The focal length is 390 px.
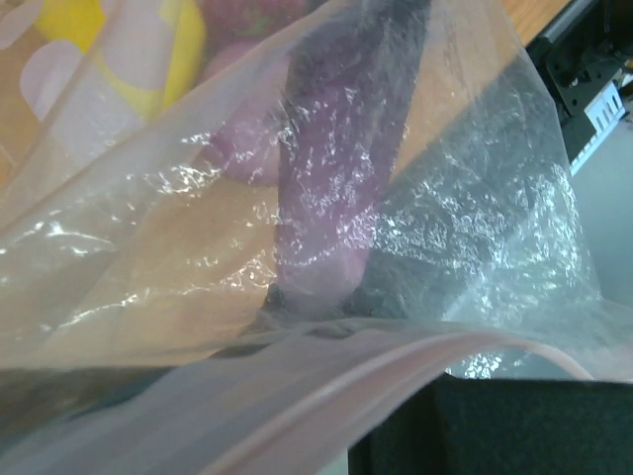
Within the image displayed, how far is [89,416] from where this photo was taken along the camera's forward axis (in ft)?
0.103

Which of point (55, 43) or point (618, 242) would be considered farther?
point (618, 242)

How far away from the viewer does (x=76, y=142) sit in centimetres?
21.8

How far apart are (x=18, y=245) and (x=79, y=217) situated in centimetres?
3.2

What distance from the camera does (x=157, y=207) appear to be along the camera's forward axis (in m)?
0.225

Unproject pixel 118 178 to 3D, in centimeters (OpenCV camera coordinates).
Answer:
(-11.5, -3.5, 21.5)

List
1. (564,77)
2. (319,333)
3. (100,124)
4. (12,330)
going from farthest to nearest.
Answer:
1. (564,77)
2. (100,124)
3. (12,330)
4. (319,333)

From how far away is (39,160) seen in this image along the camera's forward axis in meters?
0.209

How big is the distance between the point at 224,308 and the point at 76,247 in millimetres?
87

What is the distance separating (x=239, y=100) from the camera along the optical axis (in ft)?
0.788

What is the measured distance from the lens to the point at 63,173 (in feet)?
0.697

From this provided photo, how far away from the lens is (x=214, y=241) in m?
0.235

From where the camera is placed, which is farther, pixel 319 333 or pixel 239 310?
pixel 239 310

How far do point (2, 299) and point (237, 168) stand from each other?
142 millimetres

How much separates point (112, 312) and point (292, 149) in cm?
14.3

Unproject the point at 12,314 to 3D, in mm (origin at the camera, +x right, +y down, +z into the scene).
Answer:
(-163, 39, 200)

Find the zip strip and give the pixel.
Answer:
(396, 360)

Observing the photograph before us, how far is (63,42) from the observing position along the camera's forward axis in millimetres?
221
